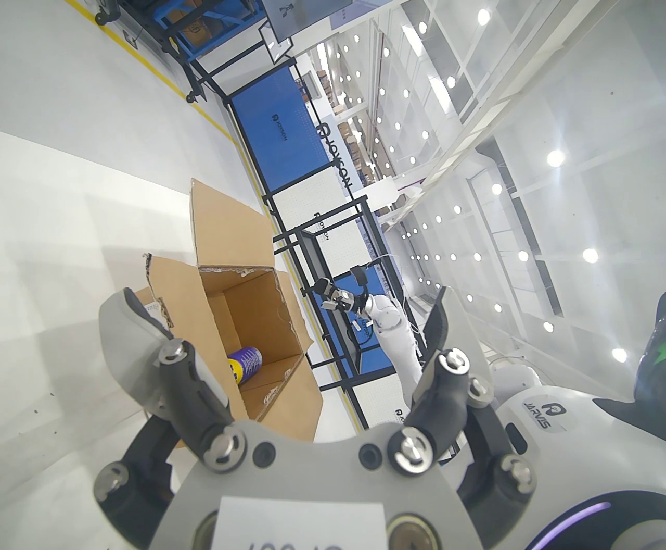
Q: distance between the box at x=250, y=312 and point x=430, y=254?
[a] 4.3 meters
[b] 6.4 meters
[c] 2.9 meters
b
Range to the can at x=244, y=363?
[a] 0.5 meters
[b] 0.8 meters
a
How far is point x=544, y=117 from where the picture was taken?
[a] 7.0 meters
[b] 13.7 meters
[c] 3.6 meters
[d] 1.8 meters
c
